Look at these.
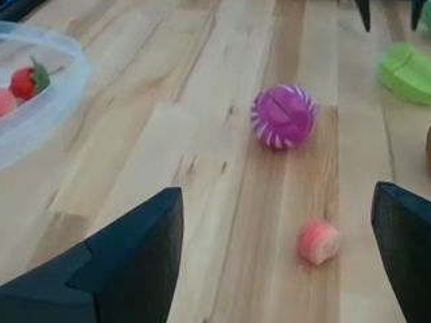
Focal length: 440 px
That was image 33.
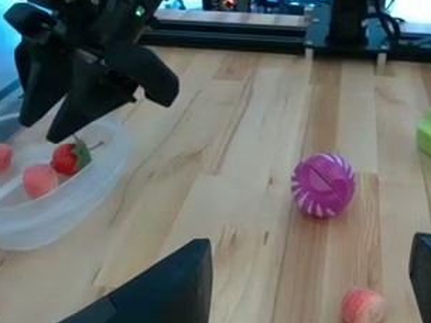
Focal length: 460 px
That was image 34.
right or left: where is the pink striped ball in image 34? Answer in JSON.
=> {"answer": "right"}
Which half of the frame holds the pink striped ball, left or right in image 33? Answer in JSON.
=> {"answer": "right"}
